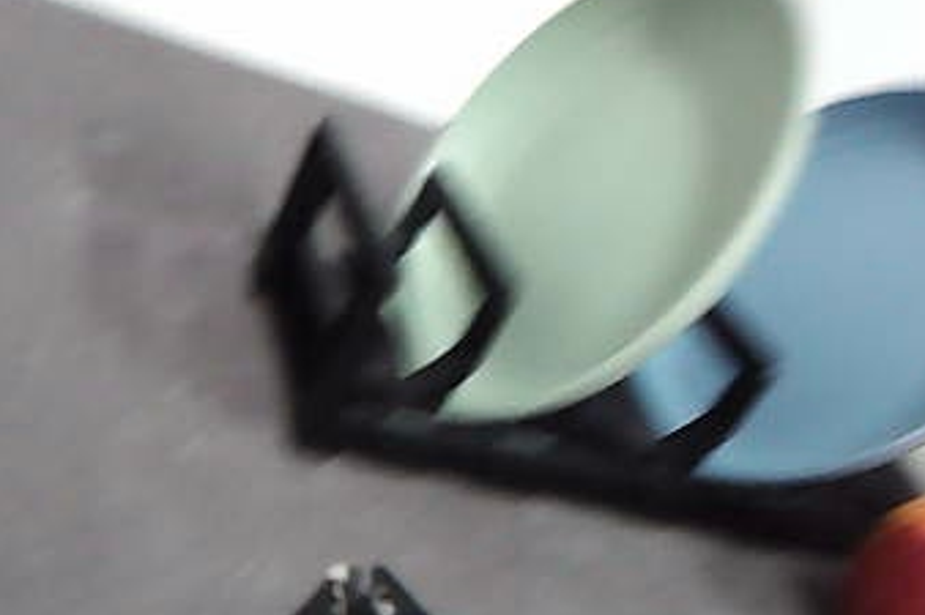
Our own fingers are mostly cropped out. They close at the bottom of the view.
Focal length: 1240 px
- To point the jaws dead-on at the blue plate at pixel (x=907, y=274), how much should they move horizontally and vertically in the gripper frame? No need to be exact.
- Move the gripper 225 mm to the right and 75 mm down.
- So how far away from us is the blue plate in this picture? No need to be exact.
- 513 mm.
